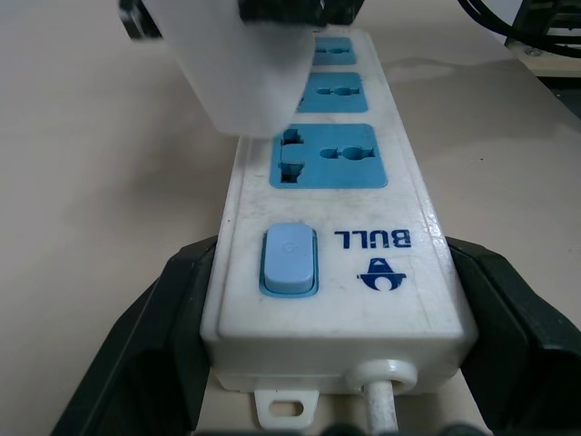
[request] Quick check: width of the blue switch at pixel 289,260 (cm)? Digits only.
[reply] 1.2
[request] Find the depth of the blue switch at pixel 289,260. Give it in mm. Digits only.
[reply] 79
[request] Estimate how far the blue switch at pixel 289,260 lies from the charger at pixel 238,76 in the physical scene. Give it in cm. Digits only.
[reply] 3.9
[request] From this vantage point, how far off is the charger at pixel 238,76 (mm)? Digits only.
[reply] 70
